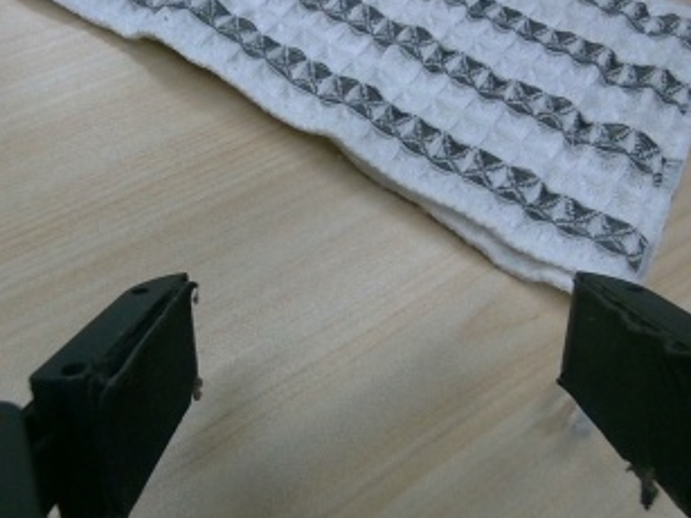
Question: The spot at (489, 415) or the spot at (442, 242), which one's closer?
Answer: spot at (489, 415)

Question: Give me the range from the camera to the spot at (462, 158). [centimetres] Number only.
Answer: 14.9

Question: How far from the camera would you say the spot at (309, 278) is, in centimetres? Number only.
Answer: 13.0

Question: Measure how much further back the spot at (320, 167) is relative to the spot at (84, 431). [centimetres] Number only.
Answer: 8.6

